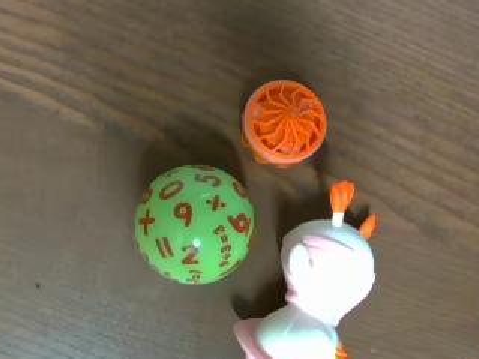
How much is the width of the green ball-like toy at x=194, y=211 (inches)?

roughly 2.4 inches

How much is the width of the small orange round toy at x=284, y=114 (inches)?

roughly 2.1 inches

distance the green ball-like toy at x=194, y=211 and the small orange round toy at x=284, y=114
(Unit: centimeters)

roughly 9.7 centimeters

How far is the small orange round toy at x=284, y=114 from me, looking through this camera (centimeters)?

roughly 29.7 centimeters

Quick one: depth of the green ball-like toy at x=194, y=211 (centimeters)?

roughly 24.2 centimeters

